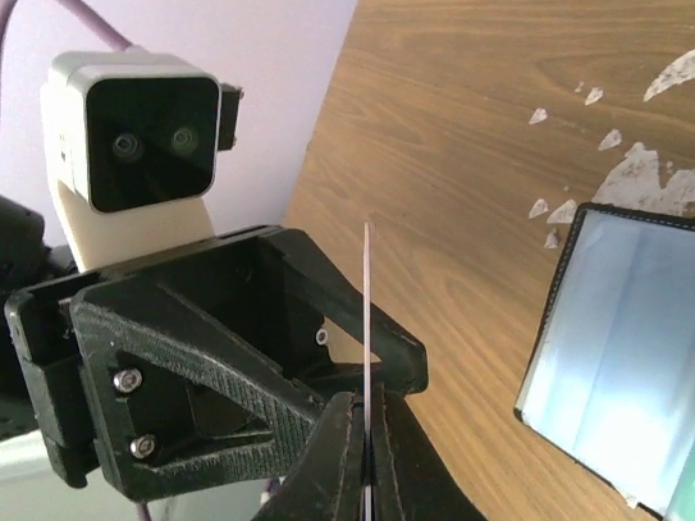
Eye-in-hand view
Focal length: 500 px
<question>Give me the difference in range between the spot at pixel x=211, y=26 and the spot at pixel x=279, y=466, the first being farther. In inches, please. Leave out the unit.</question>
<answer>16.6</answer>
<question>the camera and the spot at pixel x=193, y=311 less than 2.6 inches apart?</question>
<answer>No.</answer>
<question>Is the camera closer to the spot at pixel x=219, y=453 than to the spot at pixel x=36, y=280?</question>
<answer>Yes.</answer>
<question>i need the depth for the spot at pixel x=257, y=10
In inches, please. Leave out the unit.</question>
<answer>21.7</answer>
